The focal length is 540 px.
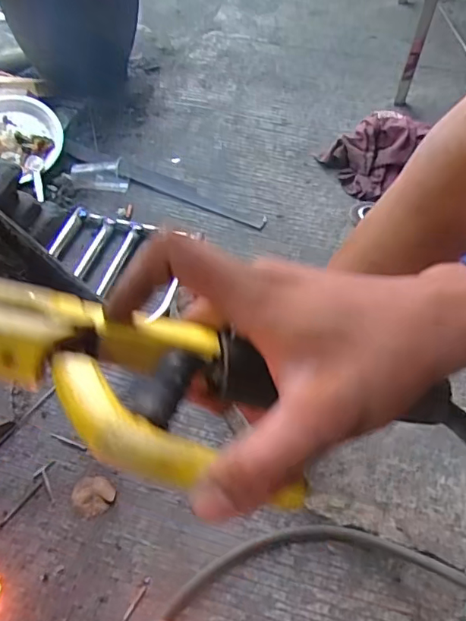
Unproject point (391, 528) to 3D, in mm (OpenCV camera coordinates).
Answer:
(193, 266, 672)

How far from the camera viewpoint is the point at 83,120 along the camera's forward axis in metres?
1.200

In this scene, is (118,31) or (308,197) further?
(118,31)

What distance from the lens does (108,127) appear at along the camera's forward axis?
3.849ft

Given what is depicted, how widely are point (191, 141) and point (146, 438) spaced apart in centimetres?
103.5

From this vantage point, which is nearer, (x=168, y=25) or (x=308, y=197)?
(x=308, y=197)

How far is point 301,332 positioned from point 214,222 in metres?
0.806

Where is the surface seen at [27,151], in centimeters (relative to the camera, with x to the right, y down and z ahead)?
(-40.7, -31.6, 107.3)

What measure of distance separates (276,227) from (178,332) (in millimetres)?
768

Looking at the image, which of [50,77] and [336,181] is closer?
[336,181]

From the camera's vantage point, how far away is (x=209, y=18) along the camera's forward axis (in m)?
1.539

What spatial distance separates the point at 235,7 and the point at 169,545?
1510 millimetres

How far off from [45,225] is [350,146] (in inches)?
23.85

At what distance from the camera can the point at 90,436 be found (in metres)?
0.211

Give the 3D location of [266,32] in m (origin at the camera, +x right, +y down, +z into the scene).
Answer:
(0.094, -0.793, 1.511)

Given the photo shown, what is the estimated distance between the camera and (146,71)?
4.471ft

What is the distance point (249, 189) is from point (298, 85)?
409 mm

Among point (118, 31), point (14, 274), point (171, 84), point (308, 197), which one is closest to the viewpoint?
point (14, 274)

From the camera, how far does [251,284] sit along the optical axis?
0.764 feet

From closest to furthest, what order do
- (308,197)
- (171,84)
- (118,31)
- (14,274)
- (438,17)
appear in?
(14,274), (308,197), (118,31), (171,84), (438,17)

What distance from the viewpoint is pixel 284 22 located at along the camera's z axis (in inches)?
60.61

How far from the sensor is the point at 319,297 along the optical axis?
0.765ft

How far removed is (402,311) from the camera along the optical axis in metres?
0.230
